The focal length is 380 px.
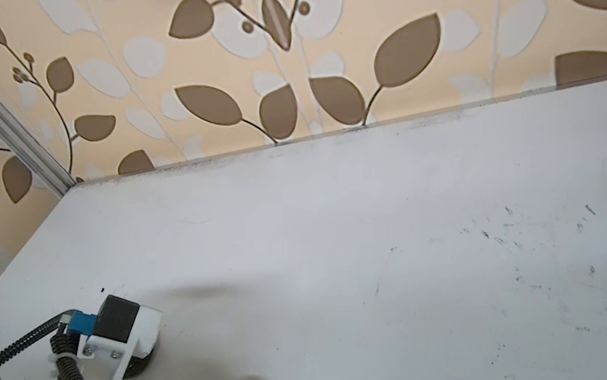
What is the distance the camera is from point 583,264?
33.3cm

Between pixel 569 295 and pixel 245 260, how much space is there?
0.34 meters

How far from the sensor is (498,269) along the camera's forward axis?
0.36 m

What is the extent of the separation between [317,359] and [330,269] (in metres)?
0.10

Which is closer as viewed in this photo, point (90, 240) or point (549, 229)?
point (549, 229)

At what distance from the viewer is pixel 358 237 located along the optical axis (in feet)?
1.47

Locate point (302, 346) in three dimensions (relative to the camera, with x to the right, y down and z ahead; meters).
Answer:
(-0.001, 0.145, 0.379)

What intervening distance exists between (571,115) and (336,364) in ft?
1.29

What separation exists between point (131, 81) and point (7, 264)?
43.1 centimetres

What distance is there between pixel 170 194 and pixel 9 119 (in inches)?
15.33

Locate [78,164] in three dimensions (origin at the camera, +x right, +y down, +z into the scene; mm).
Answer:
(-477, -51, 825)

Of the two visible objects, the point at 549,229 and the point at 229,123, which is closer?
the point at 549,229

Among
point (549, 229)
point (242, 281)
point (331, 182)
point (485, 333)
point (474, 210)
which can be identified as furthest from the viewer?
point (331, 182)

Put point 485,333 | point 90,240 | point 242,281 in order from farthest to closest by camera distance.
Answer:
point 90,240 → point 242,281 → point 485,333

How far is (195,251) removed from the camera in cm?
53.6

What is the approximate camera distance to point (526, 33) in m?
0.49

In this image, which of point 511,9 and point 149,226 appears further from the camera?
point 149,226

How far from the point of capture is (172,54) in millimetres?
607

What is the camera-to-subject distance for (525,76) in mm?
524

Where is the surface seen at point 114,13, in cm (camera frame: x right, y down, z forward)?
(-28.4, -24.7, 58.1)

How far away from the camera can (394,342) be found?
34.8 centimetres

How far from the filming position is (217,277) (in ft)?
1.60

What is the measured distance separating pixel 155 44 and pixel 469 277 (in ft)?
1.78
